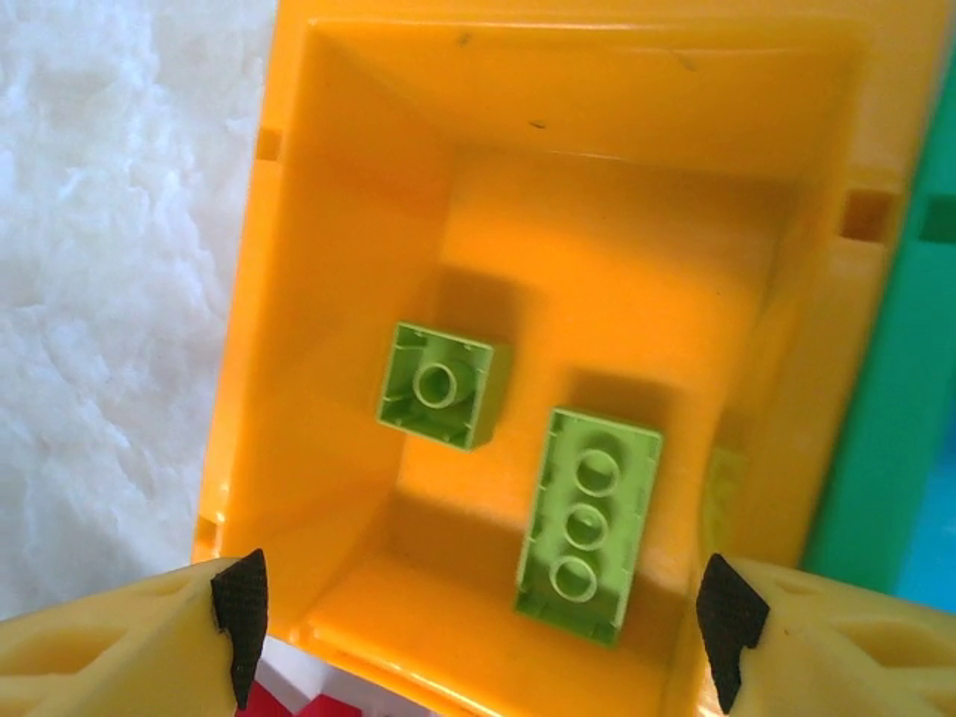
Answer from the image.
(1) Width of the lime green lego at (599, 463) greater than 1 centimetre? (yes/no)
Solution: Yes.
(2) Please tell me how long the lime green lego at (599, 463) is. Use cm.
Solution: About 6.2 centimetres.
